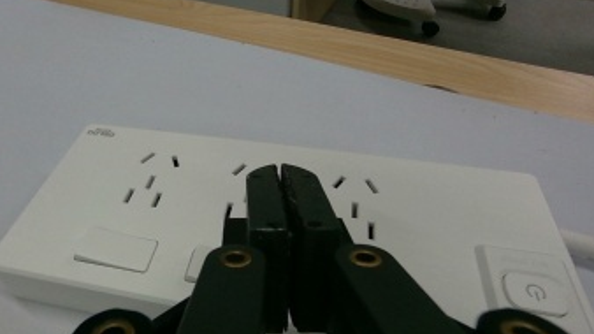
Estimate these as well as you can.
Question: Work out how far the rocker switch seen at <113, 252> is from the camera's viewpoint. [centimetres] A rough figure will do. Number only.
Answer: 14

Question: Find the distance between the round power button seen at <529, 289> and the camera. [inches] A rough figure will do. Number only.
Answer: 5

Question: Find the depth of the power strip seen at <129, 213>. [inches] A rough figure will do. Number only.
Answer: 6

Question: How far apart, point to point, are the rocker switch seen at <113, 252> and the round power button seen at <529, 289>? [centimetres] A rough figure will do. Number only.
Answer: 14

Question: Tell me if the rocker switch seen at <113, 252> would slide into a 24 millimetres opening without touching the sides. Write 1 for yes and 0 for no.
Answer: 1

